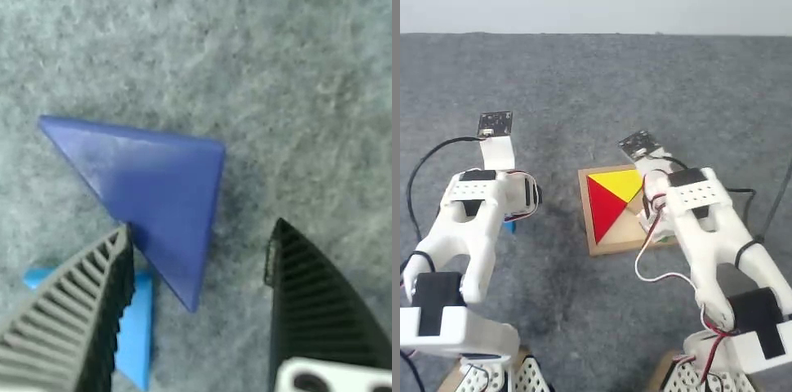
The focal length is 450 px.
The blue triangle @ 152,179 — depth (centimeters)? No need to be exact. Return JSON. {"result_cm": 11}
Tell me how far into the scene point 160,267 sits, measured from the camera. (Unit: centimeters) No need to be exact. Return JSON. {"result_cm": 11}
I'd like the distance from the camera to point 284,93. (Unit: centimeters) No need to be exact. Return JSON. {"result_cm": 11}
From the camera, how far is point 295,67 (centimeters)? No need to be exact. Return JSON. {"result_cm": 11}
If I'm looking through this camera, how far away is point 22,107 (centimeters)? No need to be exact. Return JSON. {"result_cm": 11}
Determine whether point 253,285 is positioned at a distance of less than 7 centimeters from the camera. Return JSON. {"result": false}
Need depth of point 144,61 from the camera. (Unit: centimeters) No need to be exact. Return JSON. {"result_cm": 11}
